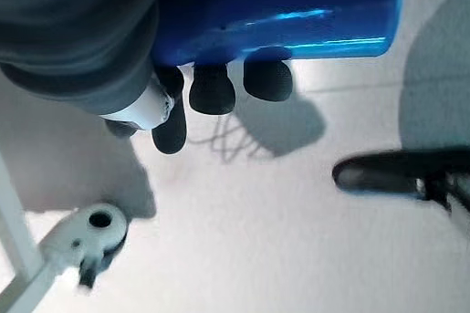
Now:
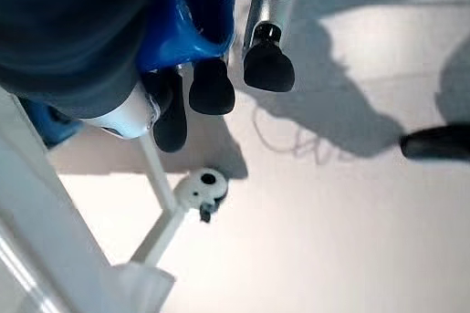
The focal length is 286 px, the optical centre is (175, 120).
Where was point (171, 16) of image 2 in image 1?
moved
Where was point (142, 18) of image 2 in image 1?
on the gripper
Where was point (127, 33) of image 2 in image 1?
on the gripper
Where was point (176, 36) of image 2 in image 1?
moved
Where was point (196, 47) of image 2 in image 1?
moved
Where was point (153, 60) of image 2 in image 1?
on the gripper
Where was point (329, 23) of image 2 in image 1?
out of view
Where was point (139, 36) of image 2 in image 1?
on the gripper
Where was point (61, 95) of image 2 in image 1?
on the gripper
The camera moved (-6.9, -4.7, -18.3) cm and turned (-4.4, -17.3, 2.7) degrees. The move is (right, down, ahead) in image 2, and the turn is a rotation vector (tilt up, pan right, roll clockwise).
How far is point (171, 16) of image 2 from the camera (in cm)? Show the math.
Same point in image 1: it moved, so can't triangulate
Depth: about 7.5 cm
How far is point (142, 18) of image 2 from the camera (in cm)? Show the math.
Same point in image 1: it moves with the camera, so can't triangulate
Depth: about 6.9 cm
